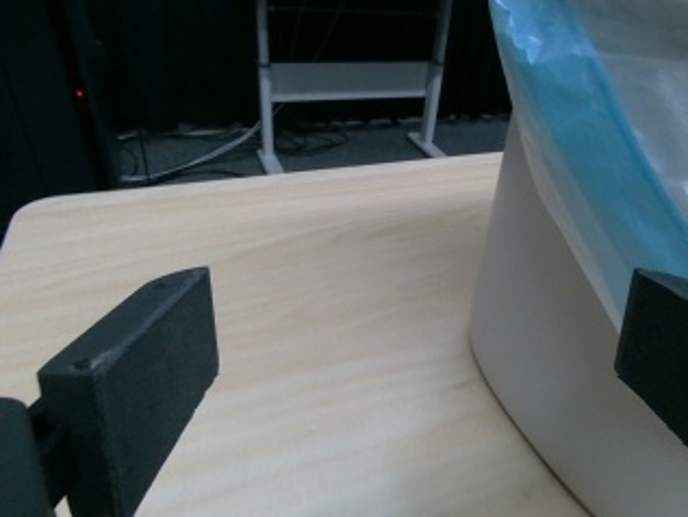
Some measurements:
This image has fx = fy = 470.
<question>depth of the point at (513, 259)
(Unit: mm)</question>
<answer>I'd say 193mm.</answer>
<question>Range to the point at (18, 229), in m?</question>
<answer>That's 0.333m.</answer>
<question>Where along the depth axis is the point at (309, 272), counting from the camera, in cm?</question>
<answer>About 30.6cm.</answer>
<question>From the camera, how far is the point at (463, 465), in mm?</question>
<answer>200mm from the camera.</answer>
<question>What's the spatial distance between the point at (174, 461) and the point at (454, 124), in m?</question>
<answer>Roughly 2.699m.</answer>
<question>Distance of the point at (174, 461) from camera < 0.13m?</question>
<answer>No</answer>
